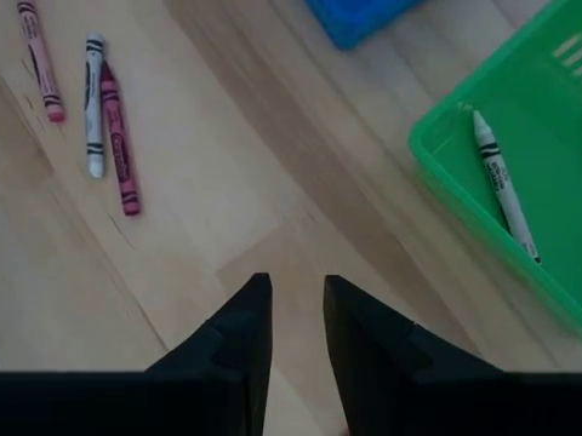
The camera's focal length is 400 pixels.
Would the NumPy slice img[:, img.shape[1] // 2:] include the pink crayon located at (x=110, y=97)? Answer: no
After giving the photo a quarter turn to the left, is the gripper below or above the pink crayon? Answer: above
